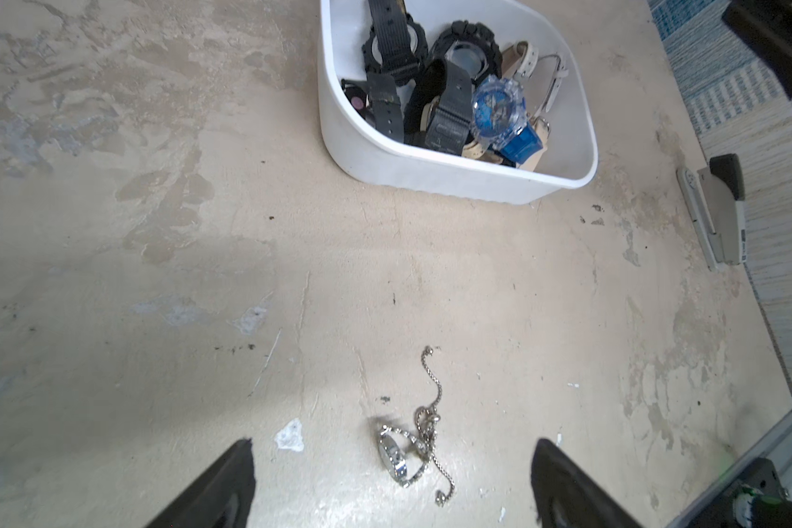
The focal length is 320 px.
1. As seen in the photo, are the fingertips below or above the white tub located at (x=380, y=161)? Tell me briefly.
In the photo, the fingertips are below the white tub located at (x=380, y=161).
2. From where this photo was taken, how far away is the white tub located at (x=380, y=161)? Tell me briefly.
Maybe 20.0 centimetres.
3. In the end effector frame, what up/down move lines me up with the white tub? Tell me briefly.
Looks like 5.7 centimetres up.
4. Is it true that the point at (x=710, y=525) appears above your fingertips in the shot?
No.
